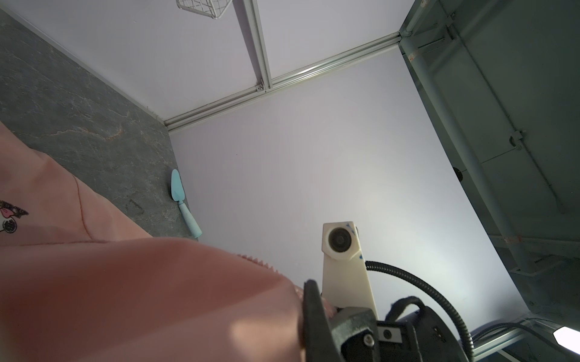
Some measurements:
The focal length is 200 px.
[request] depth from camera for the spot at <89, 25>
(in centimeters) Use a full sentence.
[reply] The estimated depth of the spot at <89, 25> from the camera is 40.5 cm.
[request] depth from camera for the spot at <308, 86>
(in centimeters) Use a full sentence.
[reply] The estimated depth of the spot at <308, 86> from the camera is 79.8 cm.
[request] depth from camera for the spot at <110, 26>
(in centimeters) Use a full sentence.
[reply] The estimated depth of the spot at <110, 26> from the camera is 42.1 cm.
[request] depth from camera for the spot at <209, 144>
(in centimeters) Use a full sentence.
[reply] The estimated depth of the spot at <209, 144> from the camera is 75.6 cm.
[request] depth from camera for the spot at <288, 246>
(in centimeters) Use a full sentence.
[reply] The estimated depth of the spot at <288, 246> from the camera is 70.8 cm.
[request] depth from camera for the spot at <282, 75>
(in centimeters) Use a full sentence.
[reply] The estimated depth of the spot at <282, 75> from the camera is 77.2 cm.
